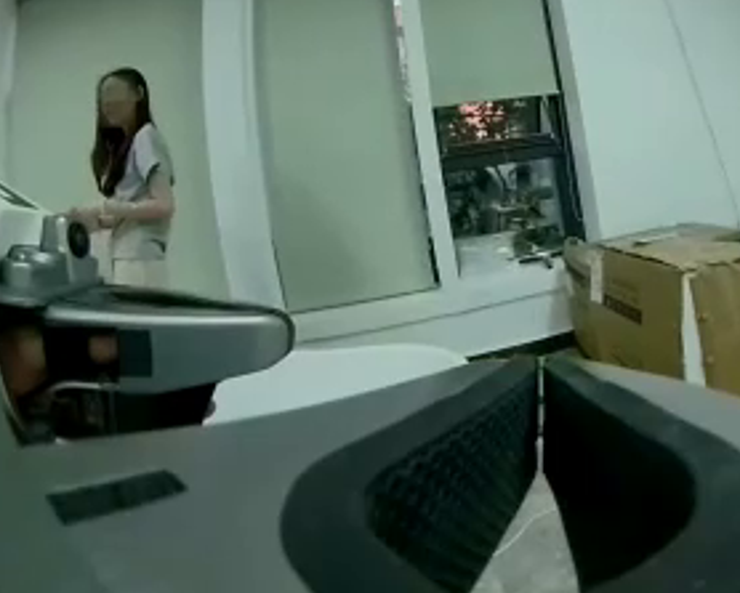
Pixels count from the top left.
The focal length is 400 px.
which of pixel column 416, row 299 and pixel column 256, row 323 does the camera see from farther away
pixel column 416, row 299
What's the distance from my viewpoint to pixel column 259, row 227? No need to be exact. Say it as you would aloud.
seven feet
What's the range from the camera to pixel column 283, row 198? No need to be exact. Say it as you would aloud.
seven feet
